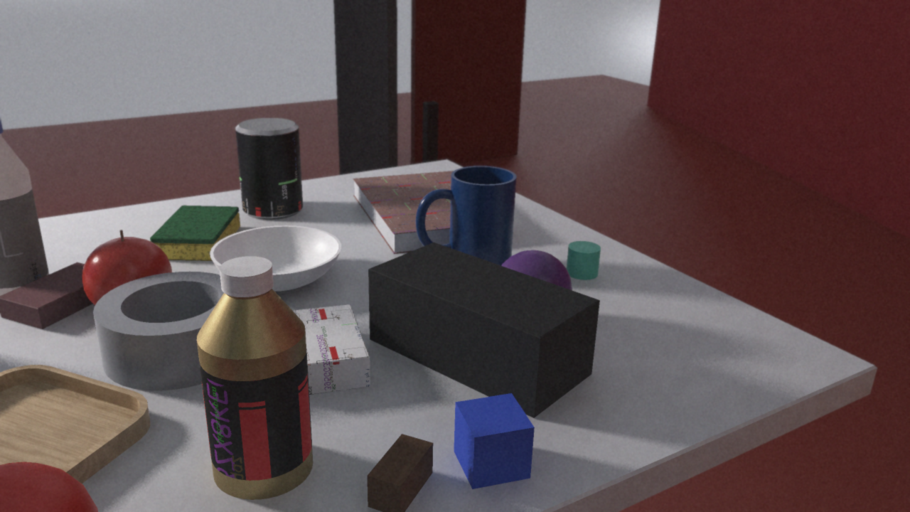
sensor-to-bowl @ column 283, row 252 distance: 81.4 cm.
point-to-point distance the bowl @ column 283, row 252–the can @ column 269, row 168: 13.9 cm.
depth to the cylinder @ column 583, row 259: 78.5 cm.
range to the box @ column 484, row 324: 57.0 cm.
